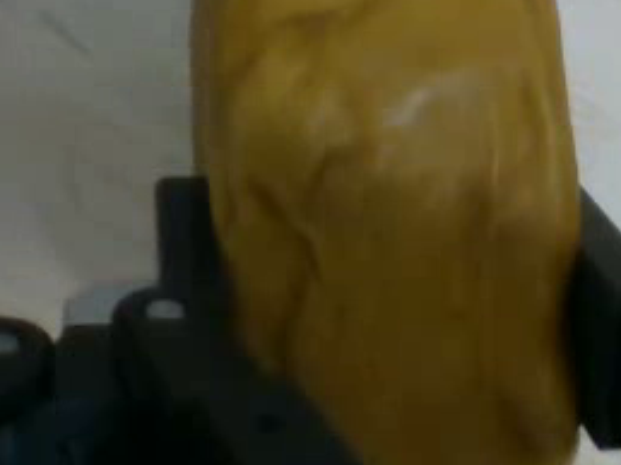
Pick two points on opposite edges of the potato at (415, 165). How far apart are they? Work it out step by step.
True span ≈ 4.2 cm
Edge pixels: (209, 179), (574, 156)
Span in pixels = √((574 - 209)² + (179 - 156)²) = 366 px
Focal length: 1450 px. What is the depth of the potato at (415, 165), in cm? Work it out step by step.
Distance = focal length · true span / span in pixels = 1450 · 4.2 / 366 = 16.6 cm
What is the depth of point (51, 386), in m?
0.14
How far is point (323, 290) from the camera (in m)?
0.16
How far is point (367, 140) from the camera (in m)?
0.16
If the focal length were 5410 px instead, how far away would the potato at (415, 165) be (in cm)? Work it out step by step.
Distance = focal length · true span / span in pixels = 5410 · 4.2 / 366 = 62.1 cm
